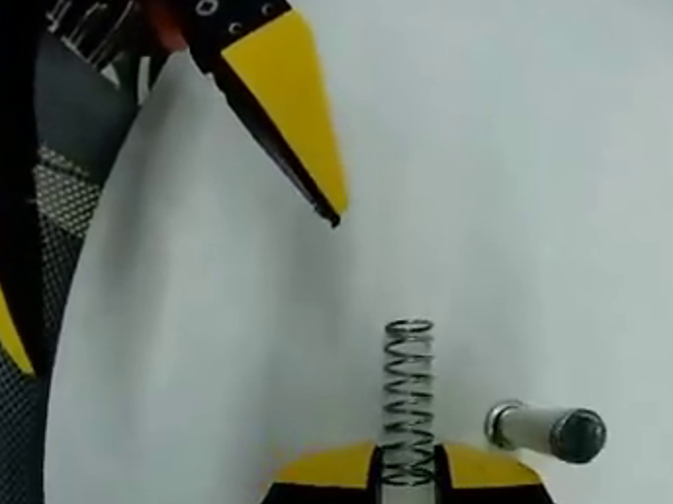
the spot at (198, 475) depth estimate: 124 mm.
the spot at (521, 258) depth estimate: 137 mm.
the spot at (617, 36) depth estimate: 177 mm.
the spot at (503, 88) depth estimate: 167 mm.
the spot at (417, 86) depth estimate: 172 mm.
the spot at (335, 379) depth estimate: 131 mm.
